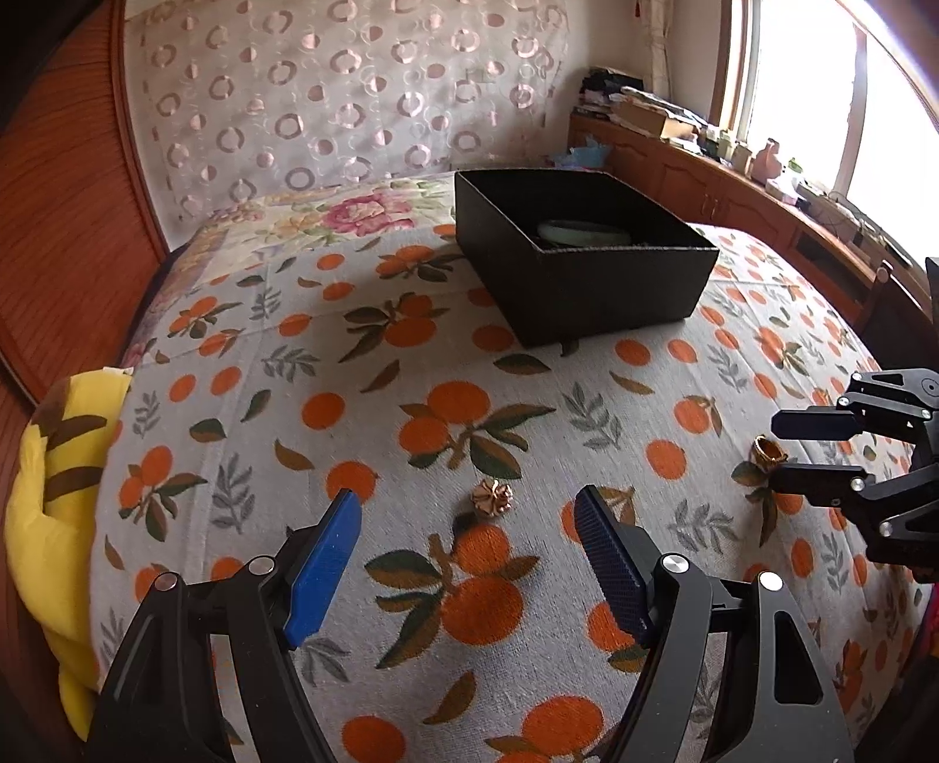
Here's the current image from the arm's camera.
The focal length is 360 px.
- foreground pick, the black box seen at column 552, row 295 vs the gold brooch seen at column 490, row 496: gold brooch
